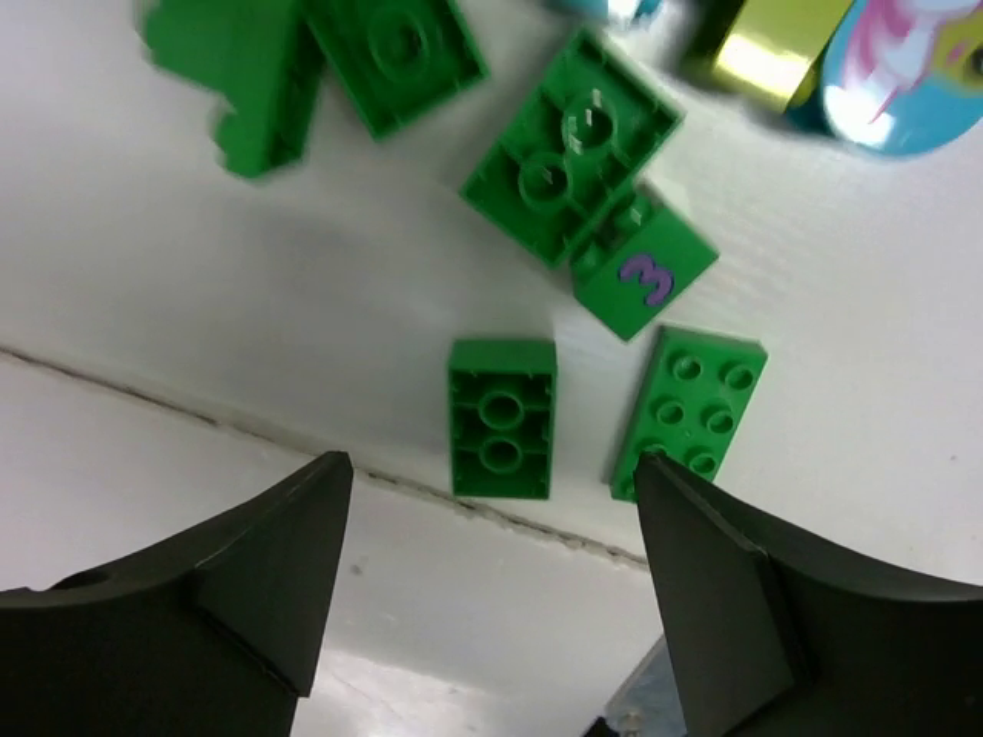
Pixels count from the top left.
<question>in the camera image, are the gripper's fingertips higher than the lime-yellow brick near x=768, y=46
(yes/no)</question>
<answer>No.</answer>
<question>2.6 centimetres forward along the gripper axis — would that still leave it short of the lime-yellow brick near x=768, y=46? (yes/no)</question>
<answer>Yes</answer>
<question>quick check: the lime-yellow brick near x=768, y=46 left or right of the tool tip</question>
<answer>The answer is right.</answer>
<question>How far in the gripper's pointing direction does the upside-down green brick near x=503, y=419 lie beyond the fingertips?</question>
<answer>About 2.7 centimetres.</answer>
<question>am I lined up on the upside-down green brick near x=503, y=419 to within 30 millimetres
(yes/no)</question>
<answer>Yes</answer>
